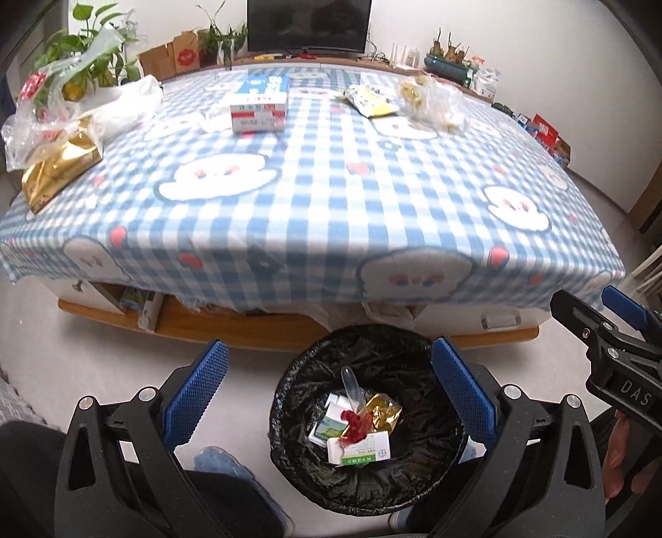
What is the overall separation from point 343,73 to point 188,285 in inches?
22.97

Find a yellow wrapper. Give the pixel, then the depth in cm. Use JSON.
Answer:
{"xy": [370, 102], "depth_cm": 32.5}

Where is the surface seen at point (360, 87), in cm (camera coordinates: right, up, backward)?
(5.4, 31.6, -35.0)

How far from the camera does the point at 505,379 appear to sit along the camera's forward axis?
567 mm

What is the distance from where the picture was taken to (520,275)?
0.676 feet

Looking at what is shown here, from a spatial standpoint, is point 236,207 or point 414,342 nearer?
point 236,207

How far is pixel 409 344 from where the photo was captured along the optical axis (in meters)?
0.357

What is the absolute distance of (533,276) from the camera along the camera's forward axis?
20.7 cm

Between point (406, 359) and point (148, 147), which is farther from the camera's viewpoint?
point (406, 359)

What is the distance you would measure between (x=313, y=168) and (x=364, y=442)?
1.517 feet

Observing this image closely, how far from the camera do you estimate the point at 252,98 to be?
0.235m

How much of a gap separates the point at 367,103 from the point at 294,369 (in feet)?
1.302

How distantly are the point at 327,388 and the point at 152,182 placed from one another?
447 millimetres

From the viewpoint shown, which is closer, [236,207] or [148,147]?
[236,207]

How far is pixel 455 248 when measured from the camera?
7.38 inches

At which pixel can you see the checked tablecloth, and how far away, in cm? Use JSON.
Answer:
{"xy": [331, 199], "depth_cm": 20.3}

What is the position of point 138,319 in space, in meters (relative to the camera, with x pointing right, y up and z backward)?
(-0.393, -0.099, -0.411)

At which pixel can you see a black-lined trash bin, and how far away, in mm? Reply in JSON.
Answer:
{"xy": [306, 414], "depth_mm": 387}

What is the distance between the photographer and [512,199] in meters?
0.244

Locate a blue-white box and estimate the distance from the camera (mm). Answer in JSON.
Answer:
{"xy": [260, 110], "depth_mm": 238}

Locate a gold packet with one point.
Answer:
[58, 166]

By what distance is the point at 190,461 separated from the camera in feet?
1.291
